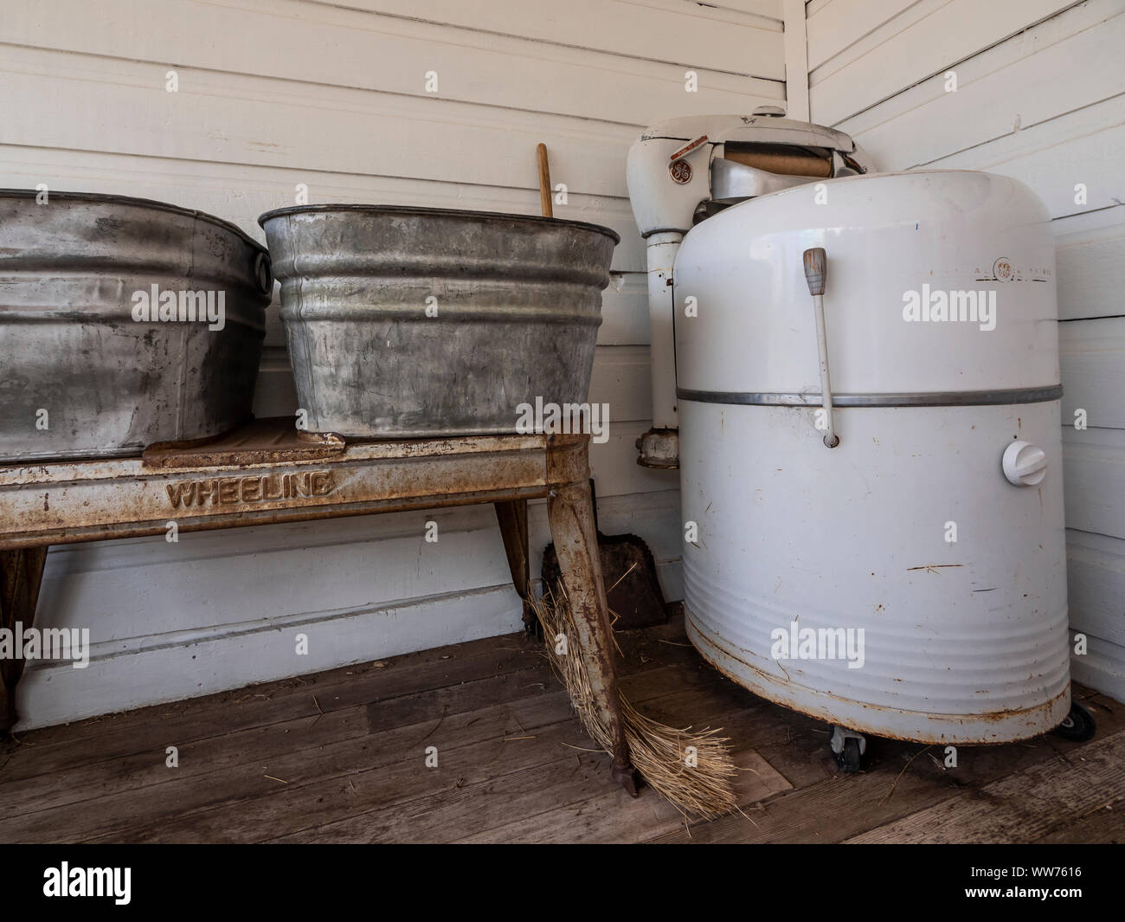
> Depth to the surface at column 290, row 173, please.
Depth: 151.8 centimetres.
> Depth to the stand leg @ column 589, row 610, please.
Depth: 116.5 centimetres.
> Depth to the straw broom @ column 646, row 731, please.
Depth: 126.3 centimetres.
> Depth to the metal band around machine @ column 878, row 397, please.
Depth: 114.6 centimetres.
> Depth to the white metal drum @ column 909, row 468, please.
Depth: 114.3 centimetres.
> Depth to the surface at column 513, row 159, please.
Depth: 169.4 centimetres.
